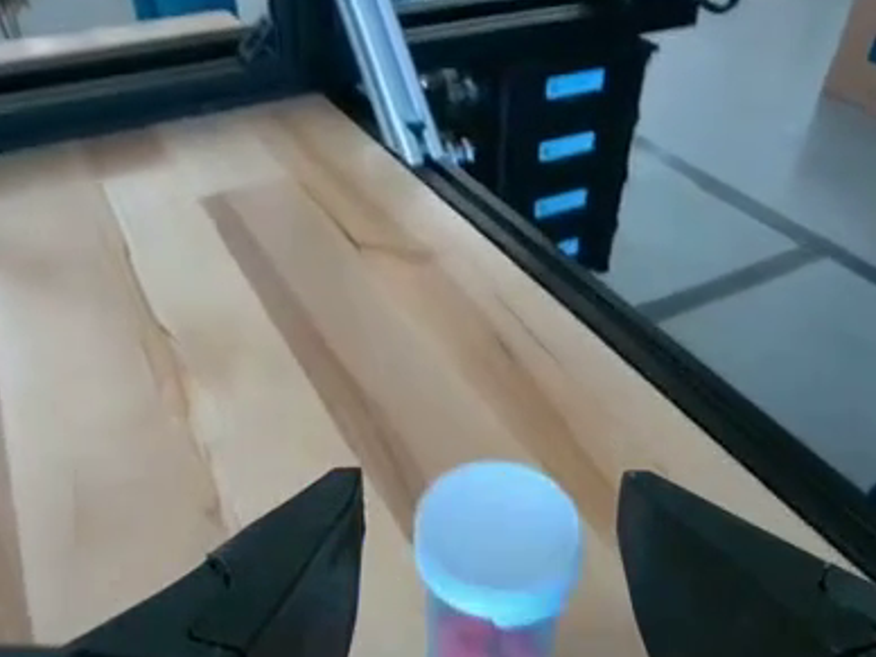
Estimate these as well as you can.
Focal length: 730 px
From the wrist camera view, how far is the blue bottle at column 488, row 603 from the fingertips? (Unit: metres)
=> 0.015 metres
